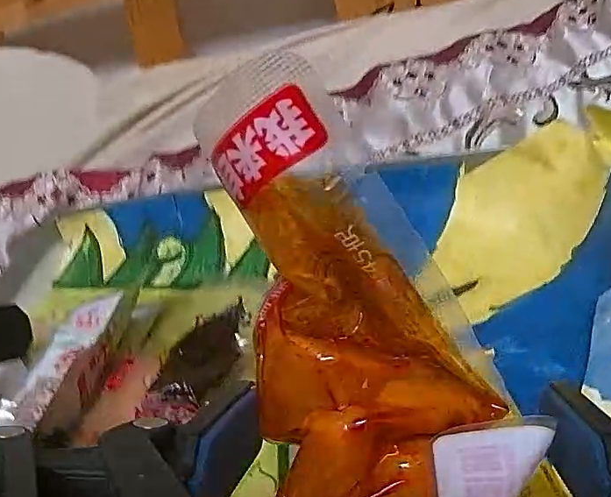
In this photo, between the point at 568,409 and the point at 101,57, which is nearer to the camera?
the point at 568,409

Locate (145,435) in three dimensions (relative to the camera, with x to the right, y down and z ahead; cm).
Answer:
(-2.5, 2.8, 9.4)

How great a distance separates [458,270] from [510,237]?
1.24 inches

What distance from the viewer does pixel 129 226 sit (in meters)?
0.417

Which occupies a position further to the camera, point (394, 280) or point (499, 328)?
point (499, 328)

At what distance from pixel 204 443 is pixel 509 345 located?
0.592 ft

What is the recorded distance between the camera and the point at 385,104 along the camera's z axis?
0.432 meters

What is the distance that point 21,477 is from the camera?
0.255 ft

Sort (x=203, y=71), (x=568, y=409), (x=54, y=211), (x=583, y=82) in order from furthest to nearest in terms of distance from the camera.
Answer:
(x=203, y=71)
(x=54, y=211)
(x=583, y=82)
(x=568, y=409)

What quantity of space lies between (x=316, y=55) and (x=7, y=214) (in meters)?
0.259

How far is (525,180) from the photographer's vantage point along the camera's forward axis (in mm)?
318

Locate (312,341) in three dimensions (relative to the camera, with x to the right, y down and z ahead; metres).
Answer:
(0.001, 0.018, 0.129)

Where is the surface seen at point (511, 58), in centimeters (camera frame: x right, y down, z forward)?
(14.0, -13.2, 42.4)

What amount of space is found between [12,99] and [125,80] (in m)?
0.104

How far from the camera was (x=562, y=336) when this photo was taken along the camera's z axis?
0.243 meters

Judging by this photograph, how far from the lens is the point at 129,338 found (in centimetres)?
30.8

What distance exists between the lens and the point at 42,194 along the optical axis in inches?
17.65

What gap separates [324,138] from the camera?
113 mm

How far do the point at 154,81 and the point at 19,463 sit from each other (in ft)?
1.603

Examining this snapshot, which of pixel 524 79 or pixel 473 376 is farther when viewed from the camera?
pixel 524 79

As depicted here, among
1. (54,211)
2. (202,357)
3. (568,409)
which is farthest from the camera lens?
(54,211)

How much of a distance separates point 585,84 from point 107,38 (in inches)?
16.69

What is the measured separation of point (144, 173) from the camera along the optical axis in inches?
18.52
